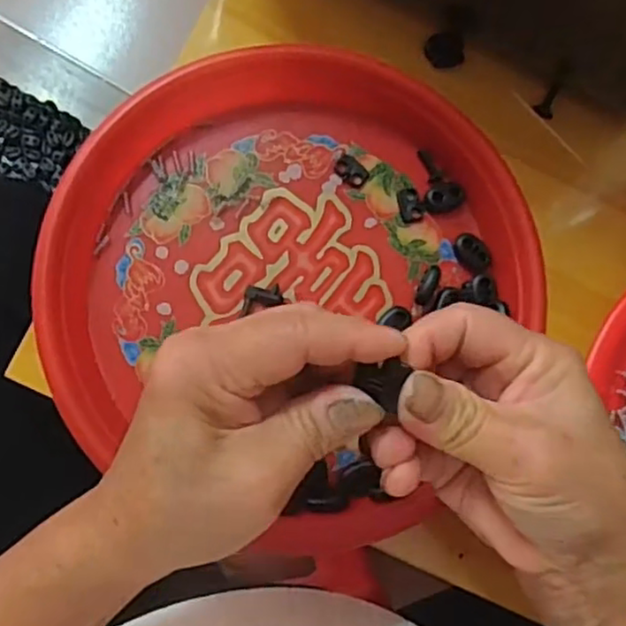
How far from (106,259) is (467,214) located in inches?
7.41

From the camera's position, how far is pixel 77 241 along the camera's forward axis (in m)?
0.315

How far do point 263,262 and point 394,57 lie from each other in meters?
0.141

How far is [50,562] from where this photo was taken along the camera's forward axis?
0.223 m

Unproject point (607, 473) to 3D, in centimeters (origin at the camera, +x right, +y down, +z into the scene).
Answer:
(9.7, 5.3, 21.9)

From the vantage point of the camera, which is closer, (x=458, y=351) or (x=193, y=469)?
(x=193, y=469)

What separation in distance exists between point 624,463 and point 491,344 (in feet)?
0.194

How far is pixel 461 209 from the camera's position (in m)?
0.356

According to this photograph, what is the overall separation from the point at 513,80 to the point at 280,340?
24.2cm

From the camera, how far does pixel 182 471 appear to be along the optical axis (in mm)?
206

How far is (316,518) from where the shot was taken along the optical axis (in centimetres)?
32.3

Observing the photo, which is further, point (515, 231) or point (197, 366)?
point (515, 231)

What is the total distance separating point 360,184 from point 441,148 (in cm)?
4.7

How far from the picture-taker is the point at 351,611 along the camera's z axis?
1.175 feet

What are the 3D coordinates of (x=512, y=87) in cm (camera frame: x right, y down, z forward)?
(11.1, -12.6, 37.2)

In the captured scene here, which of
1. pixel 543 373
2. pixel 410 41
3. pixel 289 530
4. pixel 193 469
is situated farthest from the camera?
pixel 410 41

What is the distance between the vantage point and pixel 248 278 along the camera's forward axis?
33.7 cm

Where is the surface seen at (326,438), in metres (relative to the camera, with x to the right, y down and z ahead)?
(0.005, 0.043, 0.228)

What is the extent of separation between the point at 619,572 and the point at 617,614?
20 millimetres

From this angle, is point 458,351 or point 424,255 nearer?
point 458,351

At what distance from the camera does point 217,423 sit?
0.700 feet

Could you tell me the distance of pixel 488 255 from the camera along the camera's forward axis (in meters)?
0.347

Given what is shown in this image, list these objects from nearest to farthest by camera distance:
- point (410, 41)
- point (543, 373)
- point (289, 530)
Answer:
point (543, 373)
point (289, 530)
point (410, 41)
